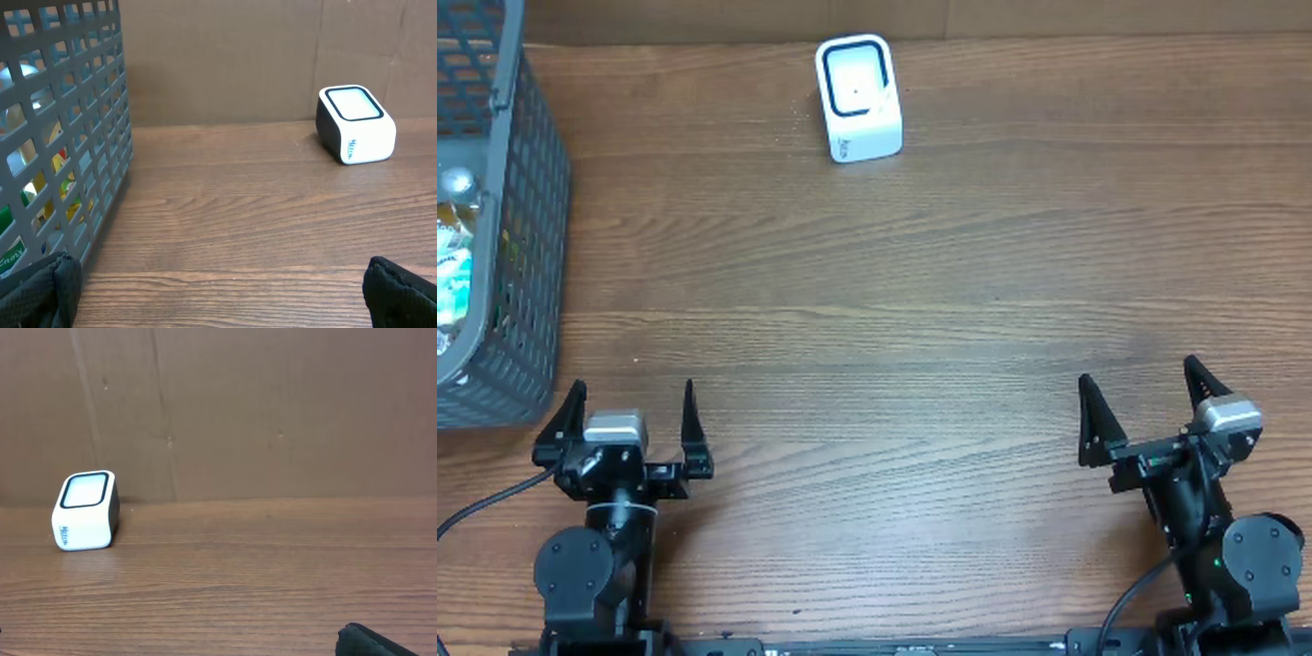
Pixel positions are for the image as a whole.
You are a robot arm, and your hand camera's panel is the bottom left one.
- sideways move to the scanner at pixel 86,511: 0.14 m to the left
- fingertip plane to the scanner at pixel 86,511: 0.39 m
